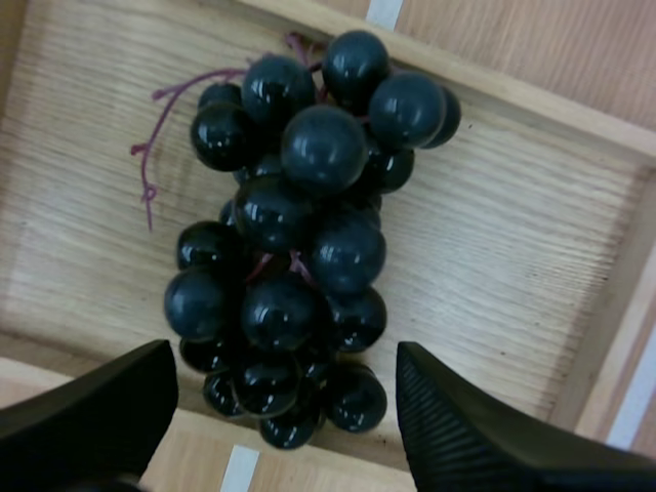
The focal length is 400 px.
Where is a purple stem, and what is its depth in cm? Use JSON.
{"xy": [165, 113], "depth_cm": 14.5}
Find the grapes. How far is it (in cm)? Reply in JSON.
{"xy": [297, 236], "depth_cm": 10.3}
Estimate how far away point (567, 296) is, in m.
0.16
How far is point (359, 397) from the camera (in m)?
0.13
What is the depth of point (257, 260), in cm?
12.3
